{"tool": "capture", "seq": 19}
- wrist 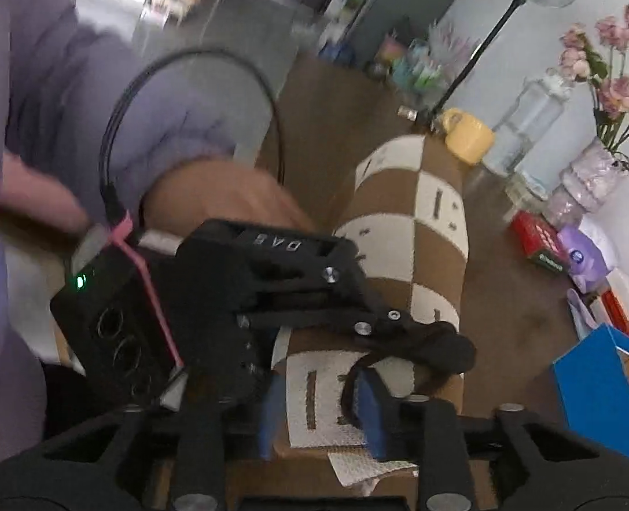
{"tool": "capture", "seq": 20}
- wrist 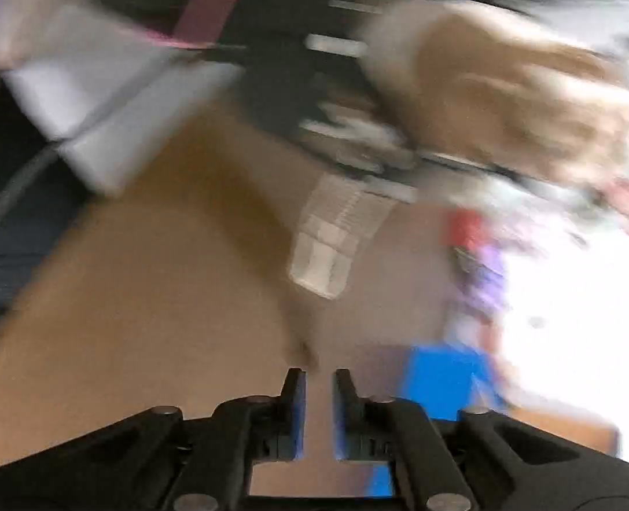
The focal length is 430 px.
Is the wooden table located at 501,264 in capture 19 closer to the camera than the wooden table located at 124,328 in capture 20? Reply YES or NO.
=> NO
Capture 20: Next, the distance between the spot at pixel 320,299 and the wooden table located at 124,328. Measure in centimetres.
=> 23.6 cm
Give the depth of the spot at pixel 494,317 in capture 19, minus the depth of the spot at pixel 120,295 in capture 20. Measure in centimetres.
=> 31.7 cm
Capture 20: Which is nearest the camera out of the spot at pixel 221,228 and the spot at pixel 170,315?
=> the spot at pixel 170,315
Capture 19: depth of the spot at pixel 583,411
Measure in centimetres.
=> 46.3 cm
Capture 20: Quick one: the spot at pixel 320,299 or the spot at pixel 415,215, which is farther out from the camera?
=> the spot at pixel 415,215
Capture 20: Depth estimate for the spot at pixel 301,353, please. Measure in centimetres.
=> 42.9 cm
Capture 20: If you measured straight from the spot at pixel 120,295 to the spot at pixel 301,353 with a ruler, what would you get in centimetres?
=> 21.1 cm
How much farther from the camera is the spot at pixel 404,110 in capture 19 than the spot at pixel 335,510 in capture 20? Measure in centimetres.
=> 95.1 cm
